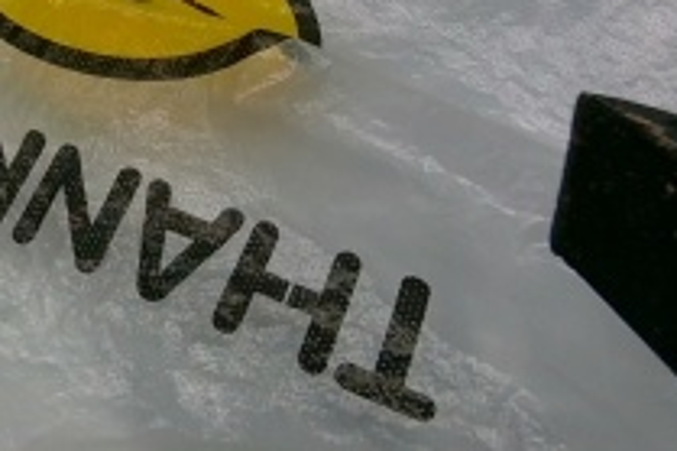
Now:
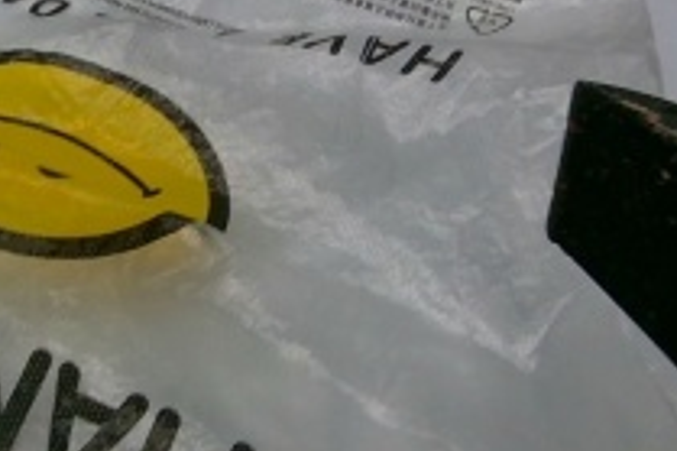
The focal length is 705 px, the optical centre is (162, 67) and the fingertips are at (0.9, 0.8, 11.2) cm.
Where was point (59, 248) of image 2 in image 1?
[145, 69]
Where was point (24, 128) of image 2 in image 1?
out of view
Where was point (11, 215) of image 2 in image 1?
[94, 39]
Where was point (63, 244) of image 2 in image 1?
[149, 66]
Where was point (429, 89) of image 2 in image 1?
out of view
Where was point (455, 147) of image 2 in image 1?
out of view
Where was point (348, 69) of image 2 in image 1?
out of view
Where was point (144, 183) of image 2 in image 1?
[228, 17]
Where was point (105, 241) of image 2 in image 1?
[193, 61]
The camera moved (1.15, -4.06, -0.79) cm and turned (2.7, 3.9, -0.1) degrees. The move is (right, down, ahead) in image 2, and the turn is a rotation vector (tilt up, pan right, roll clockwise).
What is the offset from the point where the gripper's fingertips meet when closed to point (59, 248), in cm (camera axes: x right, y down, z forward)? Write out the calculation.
Same point in image 1: (145, 69)
Lens distortion: small
Corrected for the turn = (145, 69) rotated by (-2.7, -3.9, 0.1) degrees = (97, 102)
Disparity in y = 102 − 248 = -146 px
Pixels from centre = 102 − 67 = 35 px
Depth = (focal length × move down − pixels from centre × move ahead) ÷ disparity = (705 × (-4.06) − 35 × (-0.79)) ÷ (-146) = (-2862.3 − (-27.65)) ÷ (-146) = -2834.65 ÷ (-146) = 19.4 cm
Right of the camera = (x − centre x) × depth ÷ focal length = (59 − 162) × 19.4 ÷ 705 = -2.8 cm
Down from the camera = (y − centre y) × depth ÷ focal length = (248 − 67) × 19.4 ÷ 705 = 5.0 cm
Offset = (right, down, depth) − fingertips = (-2.8, 5.0, 19.4) − (0.9, 0.8, 11.2) = (-3.7, 4.2, 8.2) cm
Between the fingers? no
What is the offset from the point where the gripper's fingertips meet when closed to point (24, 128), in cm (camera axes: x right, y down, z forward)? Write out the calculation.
Same point in image 1: out of view, so can't triangulate
Depth by eye ≈ 22.8 cm
Right of the camera = (x − centre x) × depth ÷ focal length = (24 − 162) × 22.8 ÷ 705 = -4.5 cm
Down from the camera = (y − centre y) × depth ÷ focal length = (128 − 67) × 22.8 ÷ 705 = 2.0 cm
Offset = (right, down, depth) − fingertips = (-4.5, 2.0, 22.8) − (0.9, 0.8, 11.2) = (-5.4, 1.2, 11.6) cm
Between the fingers? no
